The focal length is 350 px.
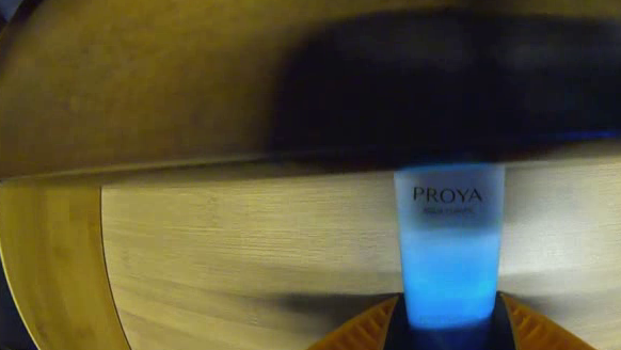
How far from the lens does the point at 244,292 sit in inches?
7.19

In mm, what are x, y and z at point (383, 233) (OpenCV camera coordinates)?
(31, 29, 149)

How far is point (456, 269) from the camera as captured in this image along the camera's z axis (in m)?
0.098

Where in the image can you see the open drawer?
(82, 281)

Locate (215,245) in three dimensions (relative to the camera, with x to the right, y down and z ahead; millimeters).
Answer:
(-56, 43, 188)

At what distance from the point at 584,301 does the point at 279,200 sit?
155mm

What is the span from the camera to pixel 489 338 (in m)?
0.103

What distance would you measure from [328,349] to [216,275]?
0.347 feet

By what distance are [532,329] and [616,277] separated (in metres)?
0.064

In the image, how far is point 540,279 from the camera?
0.399 feet

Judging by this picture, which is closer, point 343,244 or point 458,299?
point 458,299

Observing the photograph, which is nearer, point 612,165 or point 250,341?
point 612,165

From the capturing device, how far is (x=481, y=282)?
0.097 m

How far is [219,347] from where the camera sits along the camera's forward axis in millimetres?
198

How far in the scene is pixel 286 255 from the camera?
6.67 inches

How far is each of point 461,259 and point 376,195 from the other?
2.31 inches

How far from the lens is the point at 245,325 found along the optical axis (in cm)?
18.6

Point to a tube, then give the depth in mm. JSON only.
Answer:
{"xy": [448, 270], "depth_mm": 99}
